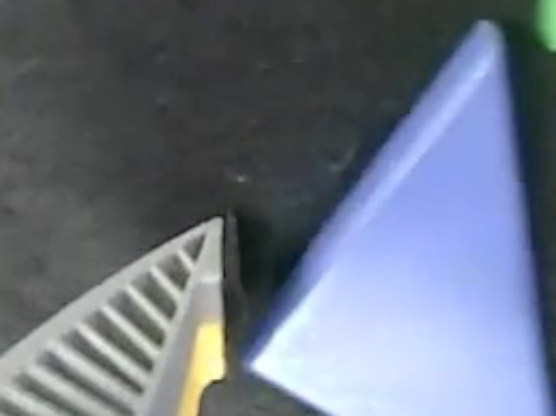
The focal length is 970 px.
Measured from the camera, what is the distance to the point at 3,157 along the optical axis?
0.105 metres

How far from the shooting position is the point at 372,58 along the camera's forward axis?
96mm

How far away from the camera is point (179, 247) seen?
107 mm

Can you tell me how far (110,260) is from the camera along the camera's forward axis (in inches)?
4.30

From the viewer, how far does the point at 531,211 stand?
103mm

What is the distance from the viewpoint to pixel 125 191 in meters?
0.105

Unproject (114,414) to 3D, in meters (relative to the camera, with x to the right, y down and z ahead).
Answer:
(-0.015, 0.019, 0.094)

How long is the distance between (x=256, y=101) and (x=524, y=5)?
0.028m

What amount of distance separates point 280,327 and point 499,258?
2.5 cm

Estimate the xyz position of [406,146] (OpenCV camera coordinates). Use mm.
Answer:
(13, -6, 101)

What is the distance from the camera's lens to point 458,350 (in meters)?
0.110

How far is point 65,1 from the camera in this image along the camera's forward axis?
0.096 m

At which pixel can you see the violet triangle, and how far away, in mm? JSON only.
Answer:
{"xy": [434, 318], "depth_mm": 108}

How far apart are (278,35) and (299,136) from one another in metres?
0.011
